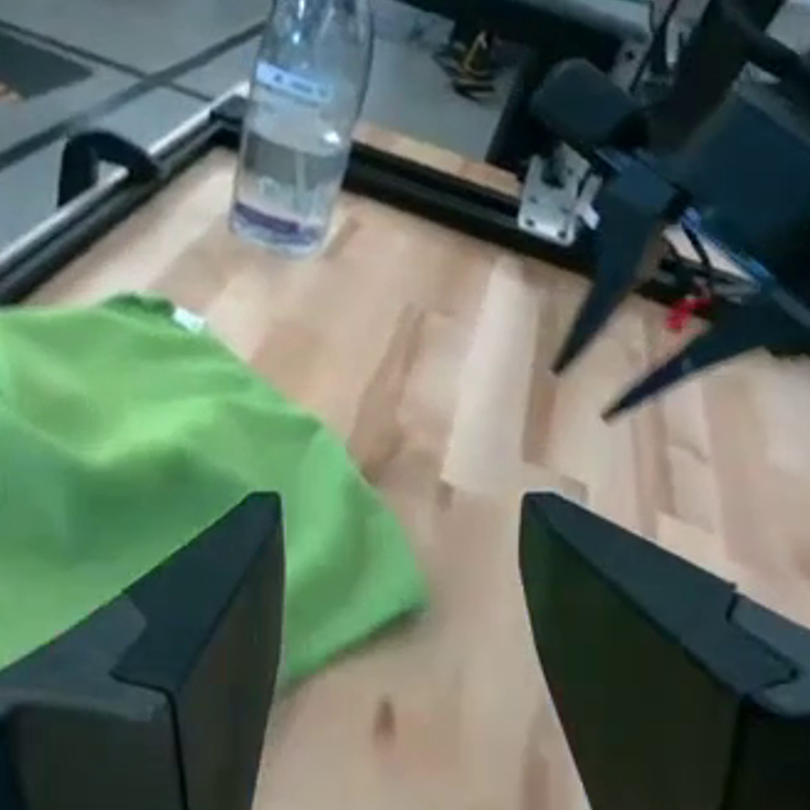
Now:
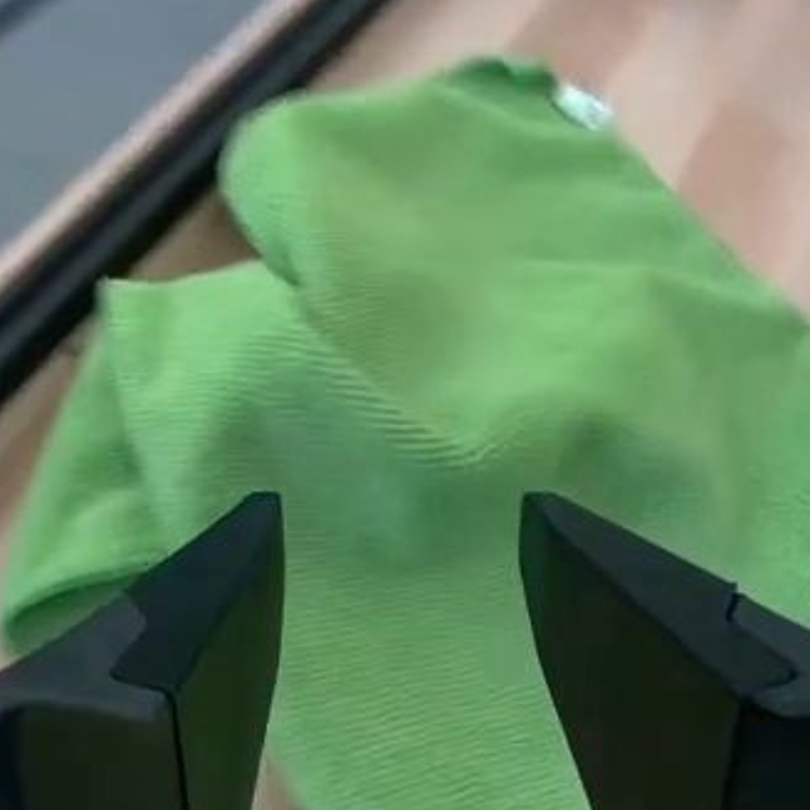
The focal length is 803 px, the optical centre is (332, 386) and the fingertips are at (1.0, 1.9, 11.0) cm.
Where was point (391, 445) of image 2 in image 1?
[57, 474]
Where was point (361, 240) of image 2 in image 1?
[41, 379]
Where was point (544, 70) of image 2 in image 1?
[166, 300]
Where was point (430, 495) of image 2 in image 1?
[84, 506]
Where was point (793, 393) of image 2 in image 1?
[310, 457]
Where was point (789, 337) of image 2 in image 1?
[309, 431]
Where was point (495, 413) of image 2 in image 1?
[126, 467]
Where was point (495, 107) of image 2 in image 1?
[132, 320]
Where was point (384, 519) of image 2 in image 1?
[52, 524]
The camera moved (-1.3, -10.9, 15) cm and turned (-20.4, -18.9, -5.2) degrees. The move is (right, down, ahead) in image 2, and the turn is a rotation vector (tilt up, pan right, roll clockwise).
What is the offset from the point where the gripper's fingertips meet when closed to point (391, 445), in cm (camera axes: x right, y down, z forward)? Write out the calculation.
Same point in image 1: (57, 474)
Lens distortion: small
With the camera's turn undone = (57, 474) rotated by (20.4, 18.9, 5.2) degrees = (337, 171)
Shift in y = 171 - 445 = -274 px
Pixels from centre = 171 - 386 = -215 px
Depth = (focal length * move down - pixels from centre * move ahead) / shift = (803 * (-10.9) - (-215) * 15) / (-274) = (-8752.7 - (-3225)) / (-274) = -5527.7 / (-274) = 20.2 cm
Right of the camera = (x - centre x) * depth / focal length = (391 - 332) * 20.2 / 803 = 1.5 cm
Down from the camera = (y - centre y) * depth / focal length = (445 - 386) * 20.2 / 803 = 1.5 cm
Offset = (right, down, depth) - fingertips = (1.5, 1.5, 20.2) - (1.0, 1.9, 11.0) = (0.5, -0.4, 9.2) cm
If I closed now, would that point be between the fingertips? no
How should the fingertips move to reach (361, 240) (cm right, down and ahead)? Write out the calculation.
Same point in image 1: (41, 379)
Lens distortion: small
With the camera's turn undone = (41, 379) rotated by (20.4, 18.9, 5.2) degrees = (325, 72)
Shift in y = 72 - 240 = -168 px
Pixels from centre = 72 - 386 = -314 px
Depth = (focal length * move down - pixels from centre * move ahead) / shift = (803 * (-10.9) - (-314) * 15) / (-168) = (-8752.7 - (-4710)) / (-168) = -4042.7 / (-168) = 24.1 cm
Right of the camera = (x - centre x) * depth / focal length = (361 - 332) * 24.1 / 803 = 0.9 cm
Down from the camera = (y - centre y) * depth / focal length = (240 - 386) * 24.1 / 803 = -4.4 cm
Offset = (right, down, depth) - fingertips = (0.9, -4.4, 24.1) - (1.0, 1.9, 11.0) = (-0.1, -6.3, 13.1) cm
If I closed now, would that point be between the fingertips? no
